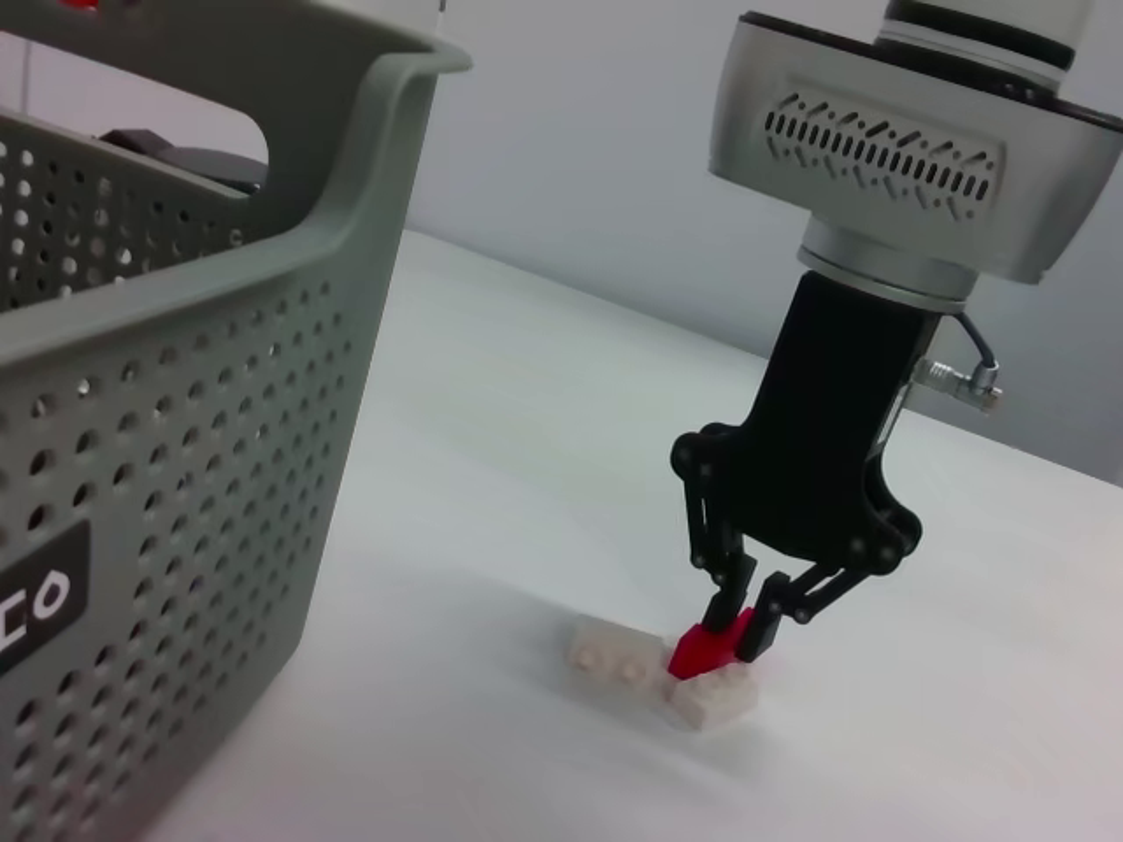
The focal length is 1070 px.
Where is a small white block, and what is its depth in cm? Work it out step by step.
Position in the image: (711, 700)
Edge pixels: (706, 673), (723, 723)
Apparent size = √((723 - 706)² + (723 - 673)²) = 53 px
Actual size ≈ 1.8 cm
Distance from the camera = focal length · actual size / apparent size = 1070 · 1.8 / 53 = 36.3 cm
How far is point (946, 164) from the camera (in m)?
0.264
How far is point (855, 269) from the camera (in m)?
0.294
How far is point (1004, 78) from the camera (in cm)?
26.3
